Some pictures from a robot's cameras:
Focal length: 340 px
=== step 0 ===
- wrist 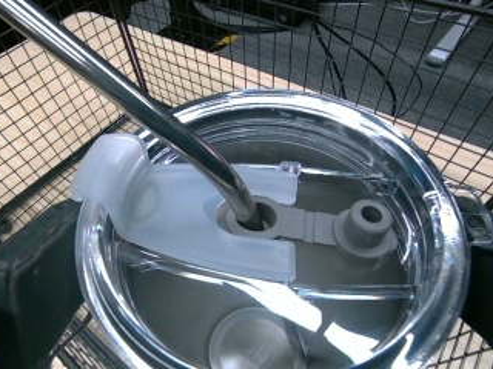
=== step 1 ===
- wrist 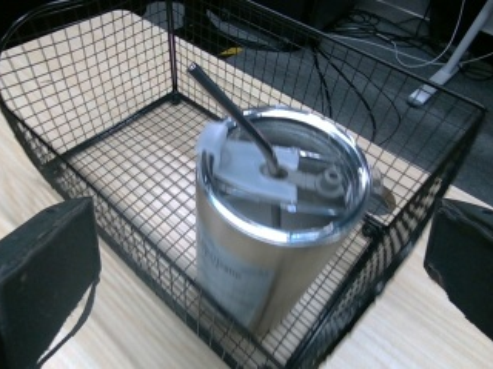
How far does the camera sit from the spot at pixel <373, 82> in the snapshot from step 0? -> About 1.320 m from the camera.
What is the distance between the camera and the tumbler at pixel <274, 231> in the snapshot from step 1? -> The tumbler at pixel <274, 231> in the snapshot from step 1 sits about 0.145 m away.
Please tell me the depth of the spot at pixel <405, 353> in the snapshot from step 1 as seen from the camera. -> That's 0.285 m.
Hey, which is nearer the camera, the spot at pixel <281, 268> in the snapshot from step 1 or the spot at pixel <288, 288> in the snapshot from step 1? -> The spot at pixel <281, 268> in the snapshot from step 1 is nearer.
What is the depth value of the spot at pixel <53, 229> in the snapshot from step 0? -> 0.067 m from the camera.
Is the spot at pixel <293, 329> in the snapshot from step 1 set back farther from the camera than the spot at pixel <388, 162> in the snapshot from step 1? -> no
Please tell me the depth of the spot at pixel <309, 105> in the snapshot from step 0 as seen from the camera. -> It's 0.116 m away.
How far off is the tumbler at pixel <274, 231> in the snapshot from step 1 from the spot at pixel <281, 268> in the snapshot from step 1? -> ~0.025 m
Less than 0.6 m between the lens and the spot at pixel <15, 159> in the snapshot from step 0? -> yes
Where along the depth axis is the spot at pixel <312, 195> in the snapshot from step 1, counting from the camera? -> Looks like 0.161 m.
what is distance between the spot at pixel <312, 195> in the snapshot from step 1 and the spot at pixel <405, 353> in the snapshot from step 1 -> Around 0.212 m.
